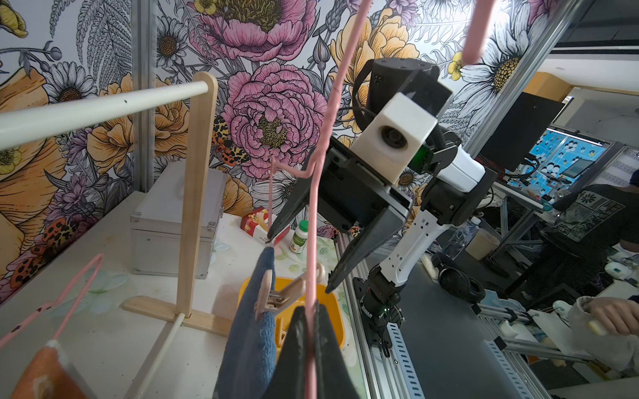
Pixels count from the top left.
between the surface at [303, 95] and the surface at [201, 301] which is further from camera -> The surface at [303, 95] sits farther back.
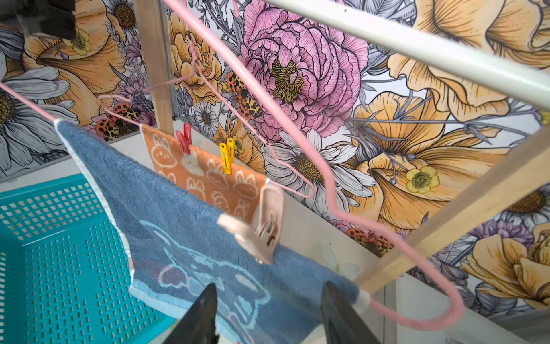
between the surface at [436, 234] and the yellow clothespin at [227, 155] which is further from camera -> The yellow clothespin at [227, 155] sits farther back.
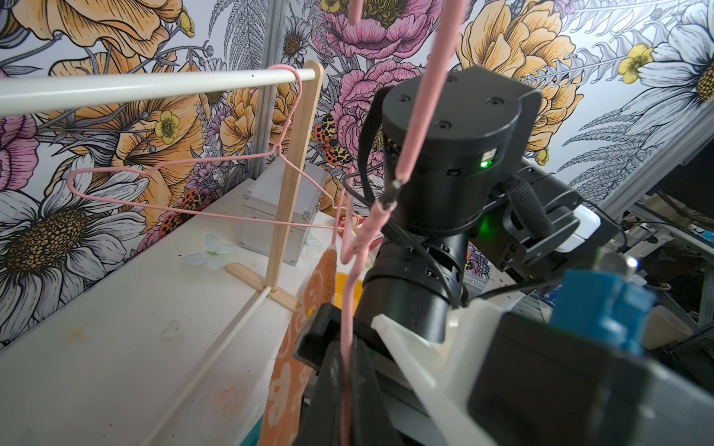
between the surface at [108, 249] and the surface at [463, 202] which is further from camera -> The surface at [108, 249] sits farther back.
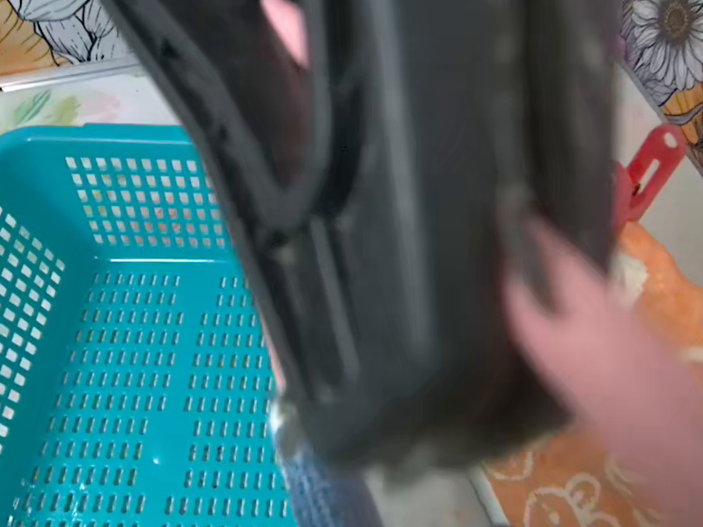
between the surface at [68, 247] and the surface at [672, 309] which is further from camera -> The surface at [68, 247] sits farther back.
